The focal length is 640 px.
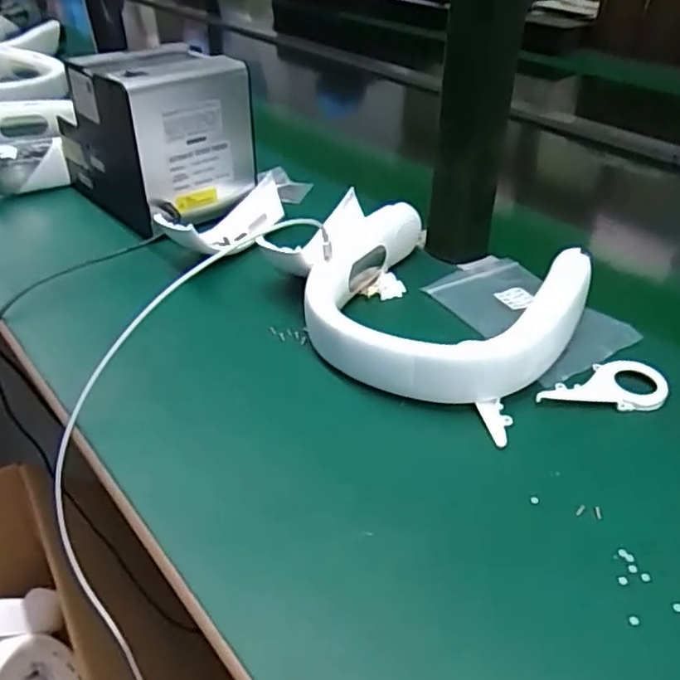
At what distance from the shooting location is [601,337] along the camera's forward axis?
0.48 m

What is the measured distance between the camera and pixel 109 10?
0.68m

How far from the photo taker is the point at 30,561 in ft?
3.02

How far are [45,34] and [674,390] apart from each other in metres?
1.26

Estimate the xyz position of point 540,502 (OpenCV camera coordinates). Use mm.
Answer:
(115, 93, 364)

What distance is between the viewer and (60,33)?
1242 millimetres

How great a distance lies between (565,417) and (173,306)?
304 millimetres

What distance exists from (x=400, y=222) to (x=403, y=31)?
1.17m

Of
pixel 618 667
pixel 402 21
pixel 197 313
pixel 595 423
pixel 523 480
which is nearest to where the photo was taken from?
pixel 618 667

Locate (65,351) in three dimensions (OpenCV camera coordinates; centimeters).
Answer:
(-22.9, 0.9, 53.0)

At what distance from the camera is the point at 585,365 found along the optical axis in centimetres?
46.0

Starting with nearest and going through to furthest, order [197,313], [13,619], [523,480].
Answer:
[523,480] < [197,313] < [13,619]

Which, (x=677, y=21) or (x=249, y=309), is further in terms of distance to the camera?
(x=677, y=21)

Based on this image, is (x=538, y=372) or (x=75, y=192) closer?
(x=538, y=372)

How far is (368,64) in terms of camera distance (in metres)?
1.26

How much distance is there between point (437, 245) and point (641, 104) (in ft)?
2.88

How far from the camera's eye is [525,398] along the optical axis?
1.400ft

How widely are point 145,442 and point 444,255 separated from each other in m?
0.32

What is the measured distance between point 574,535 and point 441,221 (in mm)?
304

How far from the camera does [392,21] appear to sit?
5.098 feet

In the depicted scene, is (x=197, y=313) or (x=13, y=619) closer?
(x=197, y=313)

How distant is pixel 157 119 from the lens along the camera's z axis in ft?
1.83

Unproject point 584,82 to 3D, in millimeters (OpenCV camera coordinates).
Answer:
(485, -511, 1263)
